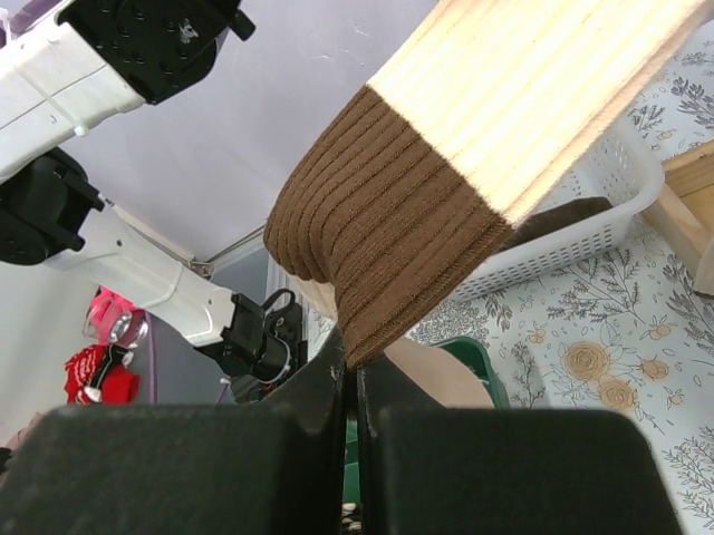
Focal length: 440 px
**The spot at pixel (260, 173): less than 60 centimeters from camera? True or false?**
False

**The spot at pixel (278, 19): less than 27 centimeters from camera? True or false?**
False

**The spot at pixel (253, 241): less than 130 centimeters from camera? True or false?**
True

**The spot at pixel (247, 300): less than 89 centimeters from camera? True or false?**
True

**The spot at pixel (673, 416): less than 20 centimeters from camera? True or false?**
False

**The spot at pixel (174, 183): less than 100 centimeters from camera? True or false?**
True

